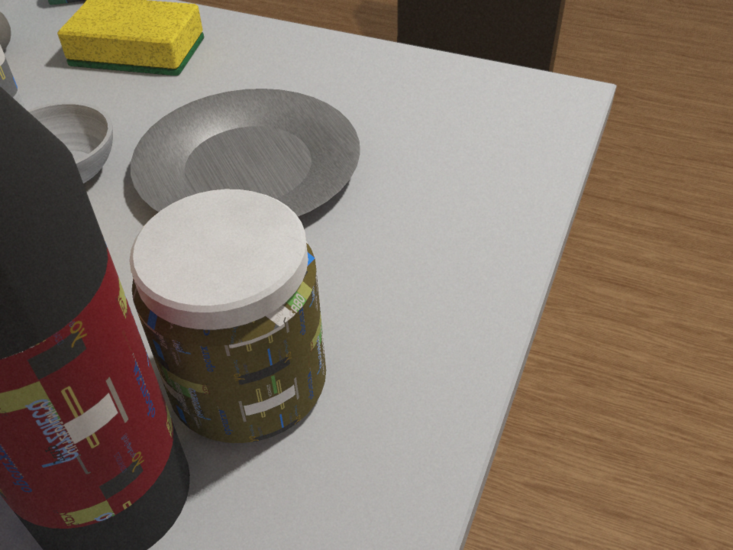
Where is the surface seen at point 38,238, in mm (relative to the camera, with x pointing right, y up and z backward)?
(-95, 10, -218)

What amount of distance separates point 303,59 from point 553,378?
0.826 m

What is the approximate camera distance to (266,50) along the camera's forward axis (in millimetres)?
647

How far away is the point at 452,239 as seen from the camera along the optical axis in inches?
18.96

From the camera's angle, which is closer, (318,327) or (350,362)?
(318,327)

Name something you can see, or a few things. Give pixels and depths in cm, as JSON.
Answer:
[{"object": "plate", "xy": [248, 150], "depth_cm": 54.4}, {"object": "jar", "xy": [231, 313], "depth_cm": 31.1}]

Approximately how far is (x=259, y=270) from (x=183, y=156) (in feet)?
0.806

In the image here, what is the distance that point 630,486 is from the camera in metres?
1.142

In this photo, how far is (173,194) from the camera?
0.501 m

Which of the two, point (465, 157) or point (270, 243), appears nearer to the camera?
point (270, 243)

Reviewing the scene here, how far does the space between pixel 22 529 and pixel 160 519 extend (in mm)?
69

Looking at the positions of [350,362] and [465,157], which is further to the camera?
[465,157]

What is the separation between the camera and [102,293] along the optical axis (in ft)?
0.836

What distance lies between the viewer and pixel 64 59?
2.109 ft

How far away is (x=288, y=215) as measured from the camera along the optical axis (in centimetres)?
34.5

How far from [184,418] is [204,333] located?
77 mm

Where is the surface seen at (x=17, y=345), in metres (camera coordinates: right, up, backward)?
(-0.107, -0.022, -0.232)

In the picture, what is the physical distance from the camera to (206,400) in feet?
1.150
